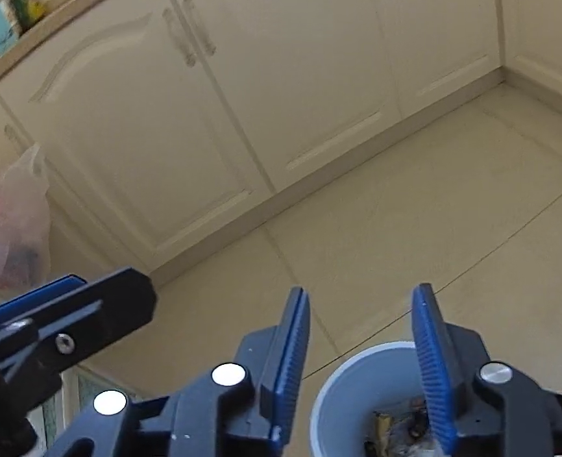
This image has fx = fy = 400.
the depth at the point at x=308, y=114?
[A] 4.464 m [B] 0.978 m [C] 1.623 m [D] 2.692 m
B

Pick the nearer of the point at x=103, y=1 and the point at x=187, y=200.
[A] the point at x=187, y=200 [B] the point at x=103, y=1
B

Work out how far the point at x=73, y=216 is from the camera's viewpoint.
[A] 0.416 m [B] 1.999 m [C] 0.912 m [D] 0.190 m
C

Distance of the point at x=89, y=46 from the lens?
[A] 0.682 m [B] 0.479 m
A

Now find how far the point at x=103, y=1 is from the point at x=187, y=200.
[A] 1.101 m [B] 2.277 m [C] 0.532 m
C

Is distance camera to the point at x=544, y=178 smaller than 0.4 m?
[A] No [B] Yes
A

